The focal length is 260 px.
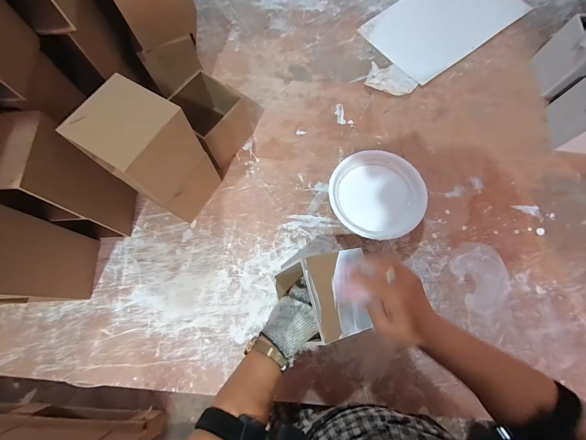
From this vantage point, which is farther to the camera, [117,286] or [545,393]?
[117,286]

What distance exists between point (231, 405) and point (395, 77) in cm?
70.1

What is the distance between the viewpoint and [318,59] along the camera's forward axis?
654 mm

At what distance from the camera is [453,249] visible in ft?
1.661

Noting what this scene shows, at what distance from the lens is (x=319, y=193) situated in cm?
54.6

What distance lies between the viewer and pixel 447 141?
576mm

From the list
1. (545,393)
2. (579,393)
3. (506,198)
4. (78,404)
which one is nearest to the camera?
(545,393)

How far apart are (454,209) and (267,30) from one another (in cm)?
62.8

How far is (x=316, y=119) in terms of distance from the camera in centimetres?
60.0

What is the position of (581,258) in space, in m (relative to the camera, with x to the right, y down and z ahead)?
(0.542, 0.072, 0.496)

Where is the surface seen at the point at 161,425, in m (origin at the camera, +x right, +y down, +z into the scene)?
(-0.504, 0.785, 1.011)

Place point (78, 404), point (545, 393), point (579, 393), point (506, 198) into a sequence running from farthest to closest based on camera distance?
point (78, 404)
point (506, 198)
point (579, 393)
point (545, 393)

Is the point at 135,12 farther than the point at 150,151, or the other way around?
the point at 135,12

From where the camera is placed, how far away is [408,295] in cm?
31.3

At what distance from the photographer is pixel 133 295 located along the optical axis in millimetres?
478

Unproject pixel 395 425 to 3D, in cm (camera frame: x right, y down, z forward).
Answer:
(11.2, 22.3, 28.7)

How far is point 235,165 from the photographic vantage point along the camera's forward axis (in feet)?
1.847

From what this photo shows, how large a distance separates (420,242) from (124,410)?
125.7cm

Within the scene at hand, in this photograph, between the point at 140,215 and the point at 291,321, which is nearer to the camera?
the point at 291,321

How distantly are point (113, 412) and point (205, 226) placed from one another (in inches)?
40.34

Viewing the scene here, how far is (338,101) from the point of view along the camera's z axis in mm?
616

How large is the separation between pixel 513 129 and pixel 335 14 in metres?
0.521

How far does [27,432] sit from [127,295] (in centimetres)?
89.0
